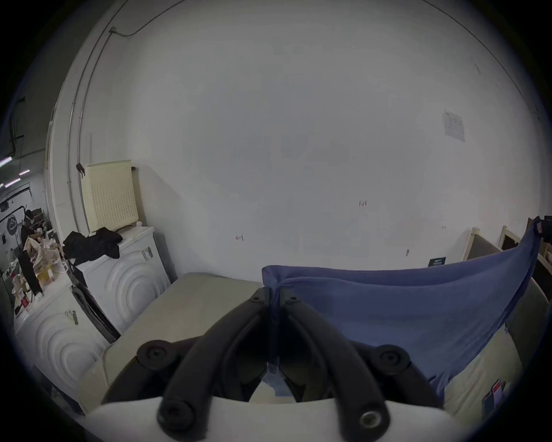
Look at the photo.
Input: Can you measure the point at (208, 300) to the point at (199, 100)? Use mm. Digits only.
Output: 1090
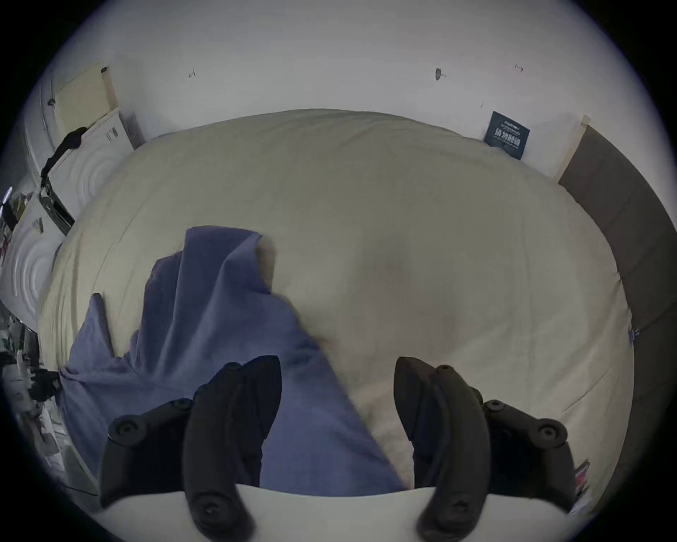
Input: Can you measure the point at (423, 313) to the point at (311, 133)? Use mm. Digits only.
Output: 427
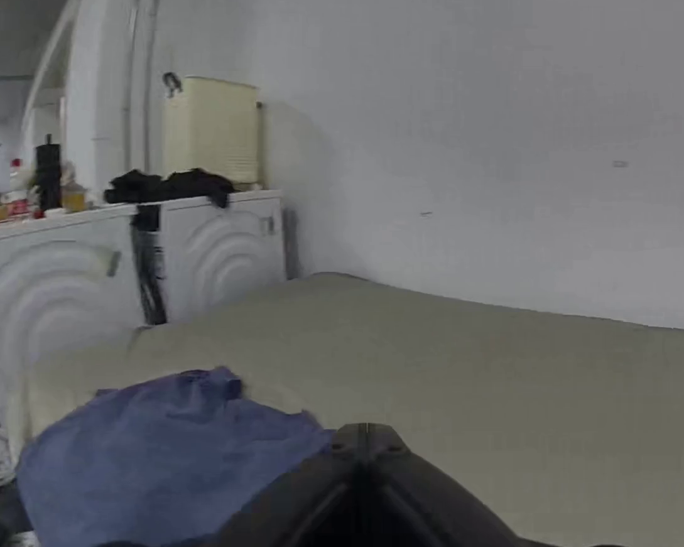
Input: Can you measure the point at (463, 319) to the point at (537, 213)? Use mm. Digits only.
Output: 419
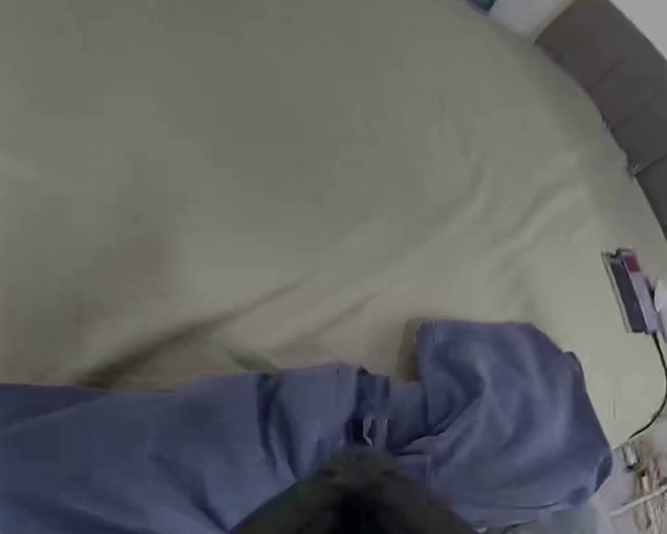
Input: Can you measure the point at (396, 501) to the point at (396, 183)? Use mm. Digits only.
Output: 314
